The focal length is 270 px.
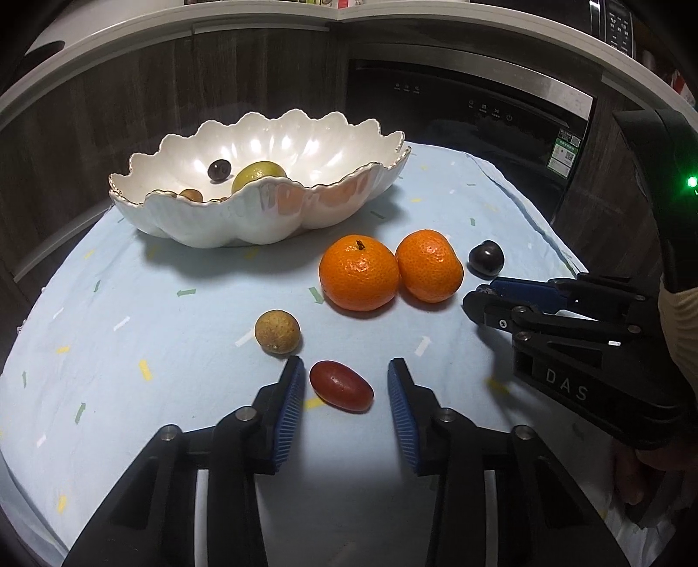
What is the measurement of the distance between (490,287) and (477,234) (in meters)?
0.087

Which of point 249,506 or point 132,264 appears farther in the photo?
point 132,264

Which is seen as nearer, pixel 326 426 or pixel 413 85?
pixel 326 426

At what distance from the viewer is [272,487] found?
86 mm

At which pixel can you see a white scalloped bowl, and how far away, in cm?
(332, 205), 15.9 cm

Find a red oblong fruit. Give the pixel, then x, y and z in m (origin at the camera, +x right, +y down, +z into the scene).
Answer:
(341,385), at (-0.001, 0.037, 0.109)

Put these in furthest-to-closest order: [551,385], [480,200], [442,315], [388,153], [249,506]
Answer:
[480,200] > [388,153] > [442,315] > [551,385] > [249,506]

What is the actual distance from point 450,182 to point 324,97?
1.727ft

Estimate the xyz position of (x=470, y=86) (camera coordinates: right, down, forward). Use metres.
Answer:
(0.244, -0.404, 0.351)

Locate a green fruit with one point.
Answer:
[258,175]

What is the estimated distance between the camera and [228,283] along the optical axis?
16.6cm

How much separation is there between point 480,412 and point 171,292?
0.203 meters

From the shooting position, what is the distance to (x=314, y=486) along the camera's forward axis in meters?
0.089

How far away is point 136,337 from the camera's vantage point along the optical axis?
12.9cm

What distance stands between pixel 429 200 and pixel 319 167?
0.436 ft

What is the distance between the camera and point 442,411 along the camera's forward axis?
7.5 cm

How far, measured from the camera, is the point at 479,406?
11.4 cm

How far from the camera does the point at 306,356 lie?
0.437ft

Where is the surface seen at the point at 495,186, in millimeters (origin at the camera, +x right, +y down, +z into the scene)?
(212, -154, 308)

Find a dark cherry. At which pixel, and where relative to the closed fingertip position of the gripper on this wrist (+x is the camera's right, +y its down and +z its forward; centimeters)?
(219, 169), offset (-13.9, -17.7, 12.1)

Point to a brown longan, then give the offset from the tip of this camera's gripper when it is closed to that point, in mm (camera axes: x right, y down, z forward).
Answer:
(277, 332), offset (-31, -18, -8)

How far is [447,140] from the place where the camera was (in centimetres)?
46.9
